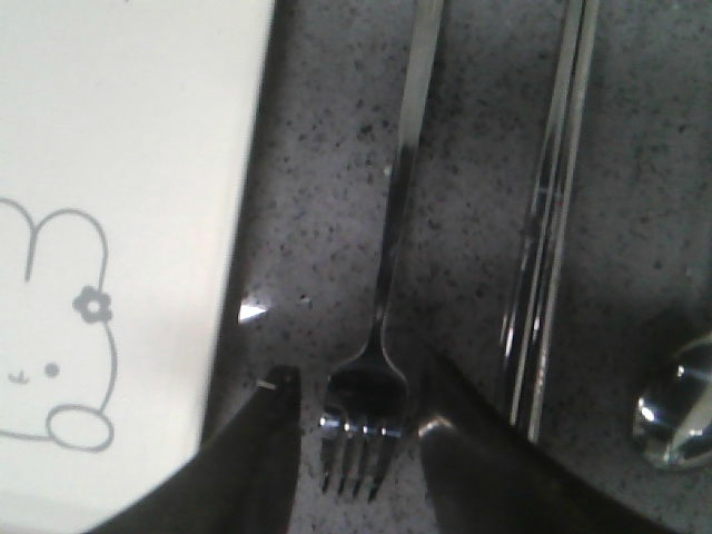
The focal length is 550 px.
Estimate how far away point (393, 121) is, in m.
0.168
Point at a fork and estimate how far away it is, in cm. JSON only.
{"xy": [368, 385], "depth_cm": 16.6}
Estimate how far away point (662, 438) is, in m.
0.172
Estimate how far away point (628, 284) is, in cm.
17.1
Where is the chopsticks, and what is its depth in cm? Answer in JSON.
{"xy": [551, 223], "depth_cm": 16.9}
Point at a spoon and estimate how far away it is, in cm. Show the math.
Pixel: (678, 413)
Edges: (671, 355), (671, 468)
Size in pixels = 468 − 355 = 113 px
Actual size ≈ 3.6 cm
Depth = focal length × actual size / size in pixels = 550 × 3.6 / 113 = 17.5 cm
